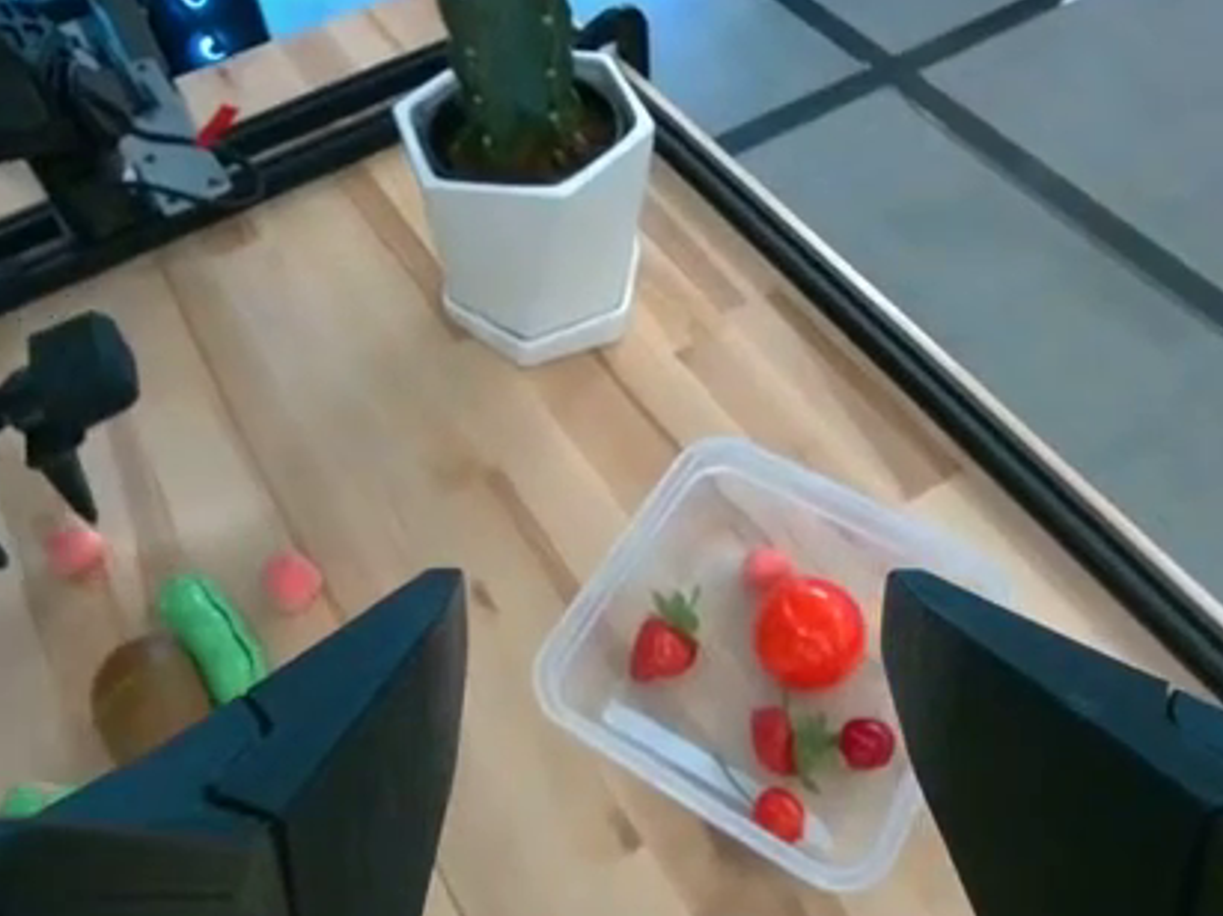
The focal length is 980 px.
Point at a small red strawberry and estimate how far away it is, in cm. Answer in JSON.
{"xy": [668, 629], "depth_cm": 47.9}
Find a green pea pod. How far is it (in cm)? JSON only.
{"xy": [206, 626], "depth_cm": 48.9}
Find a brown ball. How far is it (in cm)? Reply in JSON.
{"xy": [147, 688], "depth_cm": 45.5}
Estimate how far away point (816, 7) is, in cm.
230.0
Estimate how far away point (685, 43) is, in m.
2.244
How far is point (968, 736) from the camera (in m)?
0.088
